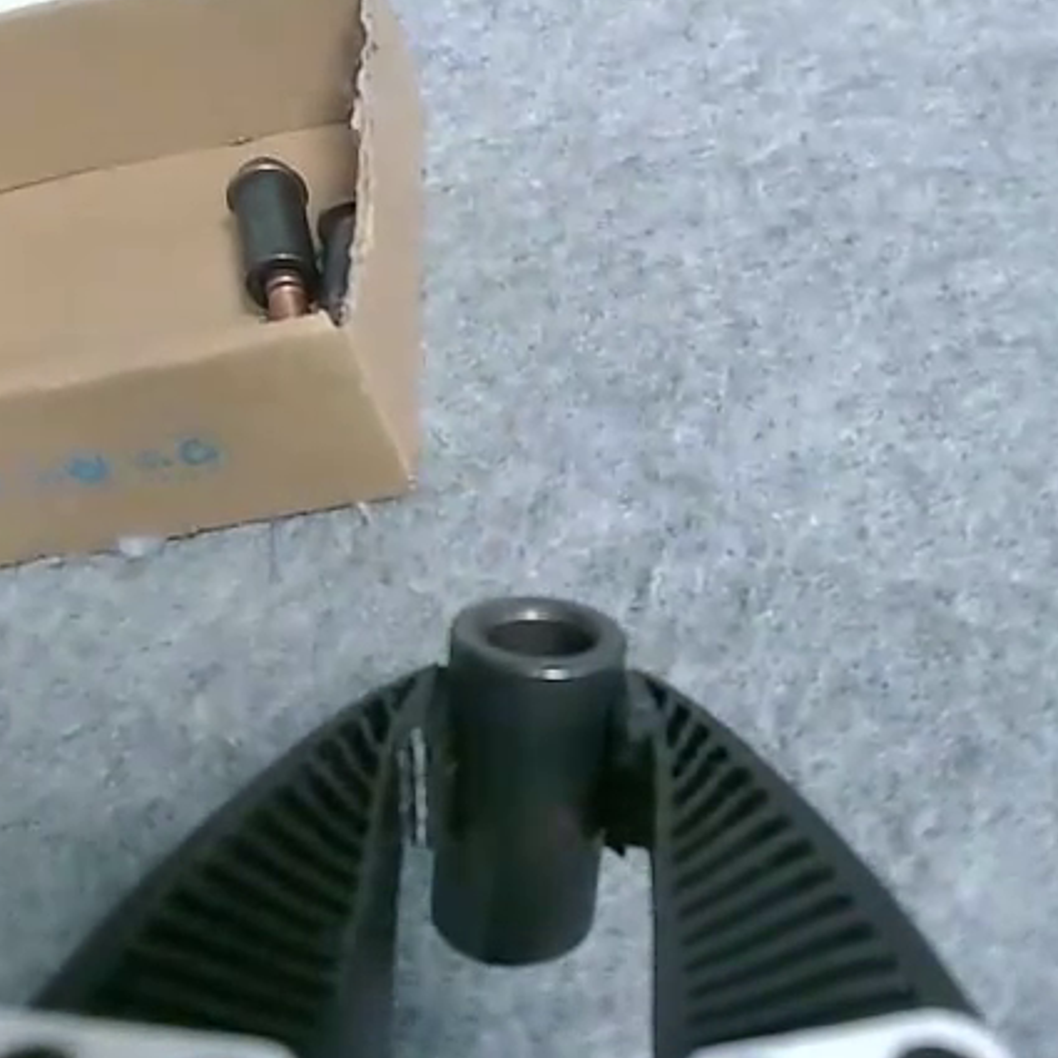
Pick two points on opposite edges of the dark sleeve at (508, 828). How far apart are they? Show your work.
Actual size ≈ 4.2 cm
Endpoints: (489, 961), (542, 599)
Size in the image = sqrt((542 - 489)^2 + (961 - 599)^2) = 366 px
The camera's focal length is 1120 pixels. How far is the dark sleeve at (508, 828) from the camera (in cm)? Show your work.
Depth = focal length * actual size / size in the image = 1120 * 4.2 / 366 = 12.9 cm
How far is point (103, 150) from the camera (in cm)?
33.2
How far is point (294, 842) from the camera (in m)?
0.09
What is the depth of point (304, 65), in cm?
31.8
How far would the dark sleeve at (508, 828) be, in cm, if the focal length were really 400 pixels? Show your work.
Depth = focal length * actual size / size in the image = 400 * 4.2 / 366 = 4.6 cm
